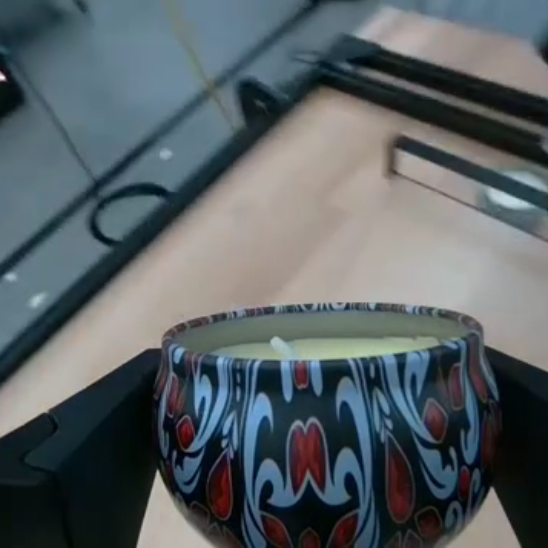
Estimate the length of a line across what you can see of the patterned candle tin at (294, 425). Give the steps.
Actual size ~ 5.5 cm
Opposite edges: (155, 425), (498, 425)
Size in pixels = 498 - 155 = 343 px
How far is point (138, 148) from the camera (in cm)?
190.1
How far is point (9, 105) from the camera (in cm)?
220.2
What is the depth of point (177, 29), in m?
2.324
